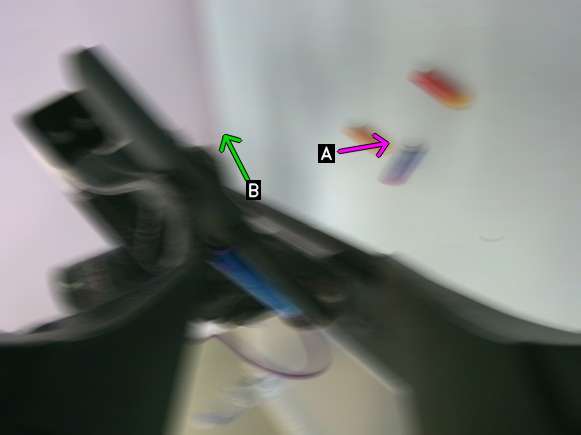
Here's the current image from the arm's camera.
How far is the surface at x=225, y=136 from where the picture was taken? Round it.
About 0.68 meters
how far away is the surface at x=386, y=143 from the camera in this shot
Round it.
About 0.34 meters
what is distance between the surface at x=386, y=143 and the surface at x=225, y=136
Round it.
About 0.42 meters
